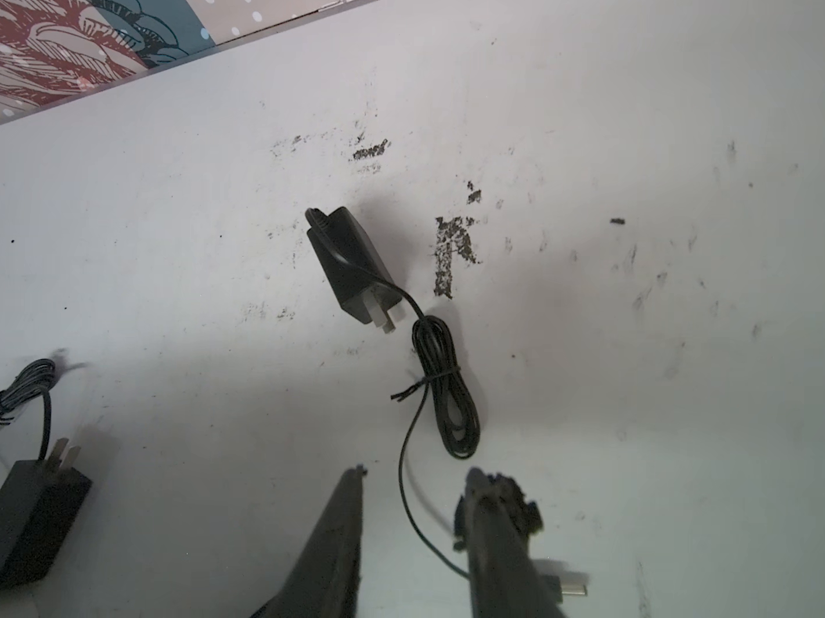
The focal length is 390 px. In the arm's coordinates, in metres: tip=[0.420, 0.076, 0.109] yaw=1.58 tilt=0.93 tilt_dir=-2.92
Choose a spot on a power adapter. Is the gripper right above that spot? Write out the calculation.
Power adapter: at (28, 520)
Going straight down, the gripper lands at: (465, 473)
Error right in the picture ~ -0.228 m
Error up in the picture ~ -0.020 m
Picture right, in the arm's axes = (cos(yaw), sin(yaw)) = (cos(1.58), sin(1.58)) = (-0.009, 1.000)
Picture up, in the arm's axes = (-sin(yaw), cos(yaw)) = (-1.000, -0.009)
Move = error right * picture right + error up * picture up = -0.228 * (-0.009, 1.000) + (-0.020) * (-1.000, -0.009) = (0.022, -0.228) m
Goal = tip + move = (0.420, 0.076) + (0.022, -0.228) = (0.442, -0.152) m
Length of the move = sqrt(0.022**2 + (-0.228)**2) = 0.229 m
Lined up (within 0.02 m)? 0.229 >= 0.02, so no
